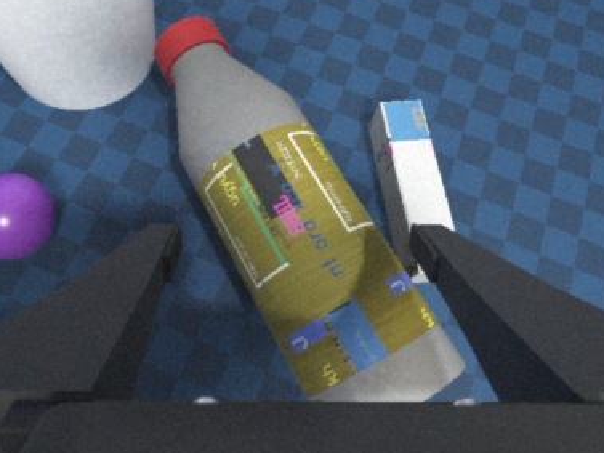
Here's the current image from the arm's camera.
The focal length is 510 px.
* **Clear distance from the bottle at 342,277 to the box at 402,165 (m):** 0.009
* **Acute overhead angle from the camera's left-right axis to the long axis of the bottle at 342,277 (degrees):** 60
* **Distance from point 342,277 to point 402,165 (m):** 0.070
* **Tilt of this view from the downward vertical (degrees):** 20
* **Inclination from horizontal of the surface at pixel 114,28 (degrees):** 86
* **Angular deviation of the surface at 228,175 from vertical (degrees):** 51
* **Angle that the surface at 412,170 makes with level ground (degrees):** 0
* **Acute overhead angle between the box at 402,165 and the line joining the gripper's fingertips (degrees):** 84
